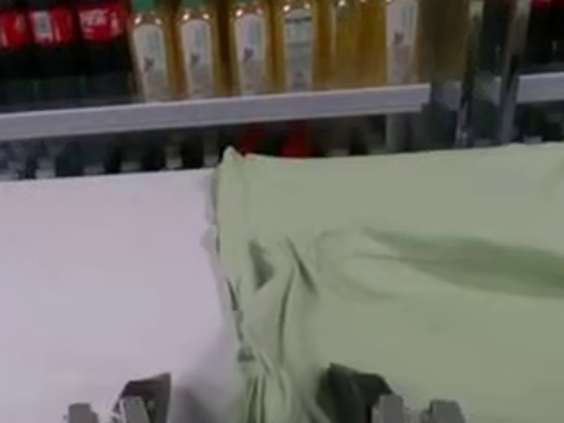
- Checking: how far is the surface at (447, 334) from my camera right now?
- 0.274 m.
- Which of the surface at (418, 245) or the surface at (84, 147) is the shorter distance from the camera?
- The surface at (418, 245).
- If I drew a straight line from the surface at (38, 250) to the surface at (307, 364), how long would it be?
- 0.175 m.
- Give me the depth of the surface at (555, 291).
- 0.298 m.
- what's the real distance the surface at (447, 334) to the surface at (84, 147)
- 0.963 m.
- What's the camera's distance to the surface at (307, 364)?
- 0.258 m.
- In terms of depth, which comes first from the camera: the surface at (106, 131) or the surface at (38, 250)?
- The surface at (38, 250).
